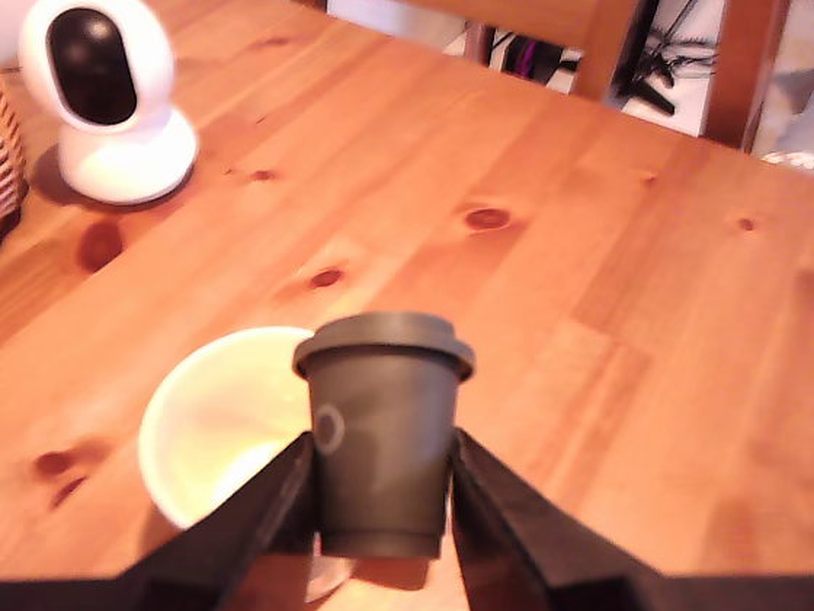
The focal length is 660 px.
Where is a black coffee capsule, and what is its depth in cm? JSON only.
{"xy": [381, 422], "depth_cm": 11.2}
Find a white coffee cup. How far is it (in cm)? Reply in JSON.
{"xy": [215, 428], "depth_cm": 26.0}
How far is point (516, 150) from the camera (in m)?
0.449
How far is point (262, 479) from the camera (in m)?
0.109
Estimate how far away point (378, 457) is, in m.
0.112
